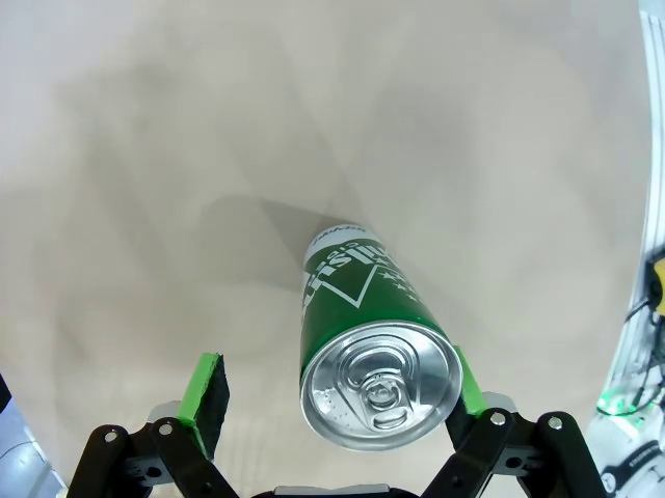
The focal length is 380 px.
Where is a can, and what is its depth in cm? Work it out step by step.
Pixel: (360, 310)
Edge pixels: (299, 386), (420, 300)
Apparent span = sqrt((420 - 299)^2 + (386 - 300)^2) = 148 px
Actual span: about 4.7 cm
Depth = focal length * actual span / apparent span = 380 * 4.7 / 148 = 12.1 cm
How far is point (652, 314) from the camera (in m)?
0.457
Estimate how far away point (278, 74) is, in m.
0.199
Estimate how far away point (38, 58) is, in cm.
17.4
